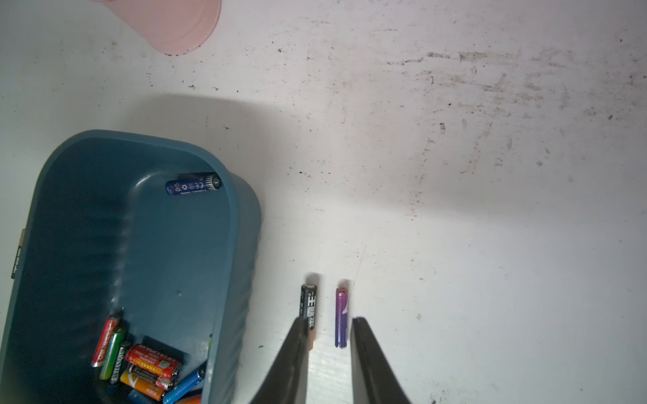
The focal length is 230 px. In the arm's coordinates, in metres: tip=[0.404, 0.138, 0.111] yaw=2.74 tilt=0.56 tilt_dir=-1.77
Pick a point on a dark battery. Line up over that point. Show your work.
Dark battery: at (308, 305)
Where the gripper would land: (340, 274)
Error right in the picture ≈ -0.026 m
Error up in the picture ≈ -0.022 m
Picture right, in the arm's axes = (cos(yaw), sin(yaw)) = (cos(2.74), sin(2.74)) = (-0.920, 0.391)
Picture up, in the arm's axes = (-sin(yaw), cos(yaw)) = (-0.391, -0.920)
Move = error right × picture right + error up × picture up = -0.026 × (-0.920, 0.391) + (-0.022) × (-0.391, -0.920) = (0.033, 0.010) m
Target = tip + move = (0.404, 0.138) + (0.033, 0.010) = (0.437, 0.148) m
Distance to move = √(0.033² + 0.010²) = 0.034 m
Lined up to begin with (within 0.02 m)? 0.034 ≥ 0.02, so no
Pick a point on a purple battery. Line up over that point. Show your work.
Purple battery: at (341, 316)
Where the gripper would land: (340, 274)
Error right in the picture ≈ 0.001 m
Error up in the picture ≈ -0.030 m
Picture right, in the arm's axes = (cos(yaw), sin(yaw)) = (cos(2.74), sin(2.74)) = (-0.920, 0.391)
Picture up, in the arm's axes = (-sin(yaw), cos(yaw)) = (-0.391, -0.920)
Move = error right × picture right + error up × picture up = 0.001 × (-0.920, 0.391) + (-0.030) × (-0.391, -0.920) = (0.011, 0.028) m
Target = tip + move = (0.404, 0.138) + (0.011, 0.028) = (0.415, 0.166) m
Distance to move = √(0.011² + 0.028²) = 0.030 m
Lined up to begin with (within 0.02 m)? 0.030 ≥ 0.02, so no
